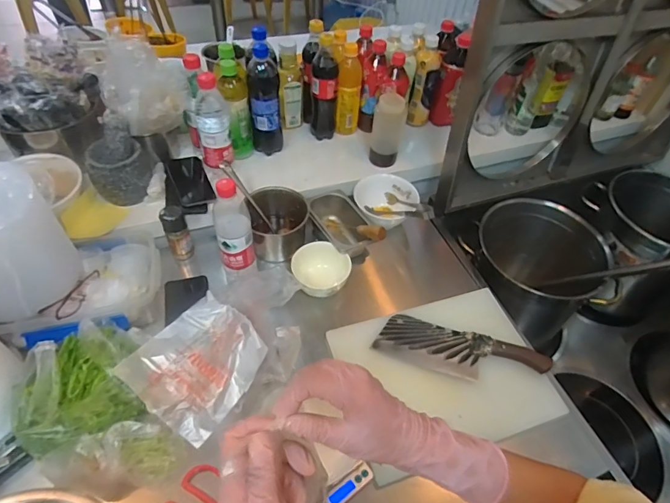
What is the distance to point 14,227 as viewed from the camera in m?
0.637

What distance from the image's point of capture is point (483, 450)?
379mm

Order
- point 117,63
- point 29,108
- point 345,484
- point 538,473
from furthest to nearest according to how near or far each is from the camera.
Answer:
1. point 117,63
2. point 29,108
3. point 345,484
4. point 538,473

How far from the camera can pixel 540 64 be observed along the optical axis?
1.142 m

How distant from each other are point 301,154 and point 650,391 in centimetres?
107.9

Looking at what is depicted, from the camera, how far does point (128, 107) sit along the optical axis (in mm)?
855

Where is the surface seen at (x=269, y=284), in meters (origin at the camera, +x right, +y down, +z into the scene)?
(-0.112, 0.058, 0.765)

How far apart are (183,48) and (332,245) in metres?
0.785

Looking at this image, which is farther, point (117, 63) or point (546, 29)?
point (546, 29)

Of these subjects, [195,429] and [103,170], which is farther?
[103,170]

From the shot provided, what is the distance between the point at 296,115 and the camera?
107.9cm

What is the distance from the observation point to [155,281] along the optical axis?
778 mm

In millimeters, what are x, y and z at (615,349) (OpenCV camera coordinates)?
(913, 317, 1370)

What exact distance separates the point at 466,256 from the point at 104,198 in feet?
2.597

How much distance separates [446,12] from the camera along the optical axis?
2.149m

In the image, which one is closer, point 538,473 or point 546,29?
point 538,473

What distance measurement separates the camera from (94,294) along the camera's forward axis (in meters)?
0.758

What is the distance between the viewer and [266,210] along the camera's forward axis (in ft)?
3.025

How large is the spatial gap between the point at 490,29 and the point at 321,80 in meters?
0.367

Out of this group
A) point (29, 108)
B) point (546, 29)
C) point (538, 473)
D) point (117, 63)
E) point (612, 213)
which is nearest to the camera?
point (538, 473)

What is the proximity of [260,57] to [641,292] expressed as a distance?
3.909 ft

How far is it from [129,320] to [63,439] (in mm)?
208

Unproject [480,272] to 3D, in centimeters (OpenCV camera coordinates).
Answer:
(33.6, 4.8, 98.3)
